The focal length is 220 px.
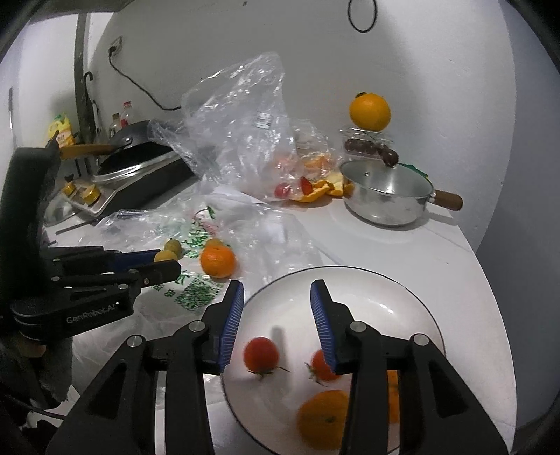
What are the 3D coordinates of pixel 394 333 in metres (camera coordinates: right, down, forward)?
(0.105, 0.093, 0.153)

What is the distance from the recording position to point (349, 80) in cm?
44.4

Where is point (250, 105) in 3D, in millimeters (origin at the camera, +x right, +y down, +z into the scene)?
(-43, -209, 321)

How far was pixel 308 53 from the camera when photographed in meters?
0.430

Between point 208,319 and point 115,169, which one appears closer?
point 208,319

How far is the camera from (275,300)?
184mm

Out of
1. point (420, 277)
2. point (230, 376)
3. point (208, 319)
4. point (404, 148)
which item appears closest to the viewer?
point (208, 319)

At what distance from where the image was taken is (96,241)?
0.300 m

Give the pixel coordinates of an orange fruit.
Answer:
(324, 420)

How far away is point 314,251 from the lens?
0.228 meters

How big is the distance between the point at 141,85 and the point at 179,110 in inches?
10.17

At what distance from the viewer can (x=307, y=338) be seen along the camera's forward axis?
165mm

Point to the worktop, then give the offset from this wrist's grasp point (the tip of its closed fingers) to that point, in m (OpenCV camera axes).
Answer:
(403,252), offset (0.171, -0.004, 0.127)

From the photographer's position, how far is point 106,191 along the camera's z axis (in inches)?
11.79

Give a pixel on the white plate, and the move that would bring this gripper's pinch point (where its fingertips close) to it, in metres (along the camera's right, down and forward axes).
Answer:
(413,305), offset (0.121, 0.032, 0.026)

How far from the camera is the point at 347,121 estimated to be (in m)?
0.510

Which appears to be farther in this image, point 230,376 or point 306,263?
point 306,263

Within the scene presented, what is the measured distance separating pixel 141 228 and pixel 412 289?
0.390 m

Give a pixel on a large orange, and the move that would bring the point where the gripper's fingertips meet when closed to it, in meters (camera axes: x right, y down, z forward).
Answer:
(370, 111), offset (0.196, -0.282, 0.243)

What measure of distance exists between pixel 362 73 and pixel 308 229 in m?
0.456

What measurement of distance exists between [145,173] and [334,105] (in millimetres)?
487

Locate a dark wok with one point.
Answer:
(140, 158)
